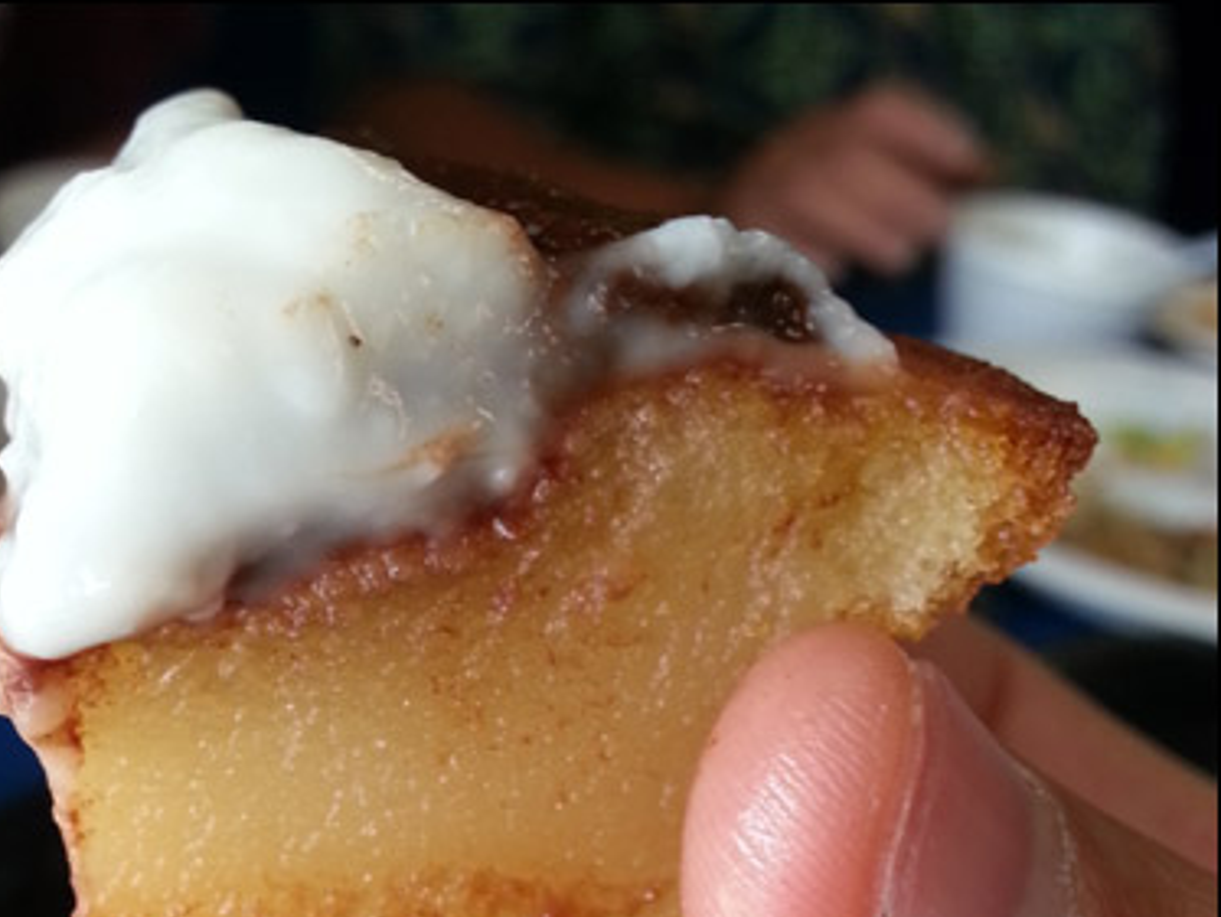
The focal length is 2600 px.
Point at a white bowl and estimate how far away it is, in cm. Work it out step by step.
Location: (1052, 272)
Endpoints: (941, 279), (1186, 265)
Span in the image = √((1186 - 941)² + (279 - 265)²) = 245 px
Actual span ≈ 10.5 cm
Depth = focal length × actual span / span in the image = 2600 × 10.5 / 245 = 111.4 cm
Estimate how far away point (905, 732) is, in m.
0.378
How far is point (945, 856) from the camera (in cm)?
38.3
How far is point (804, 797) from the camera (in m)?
0.375
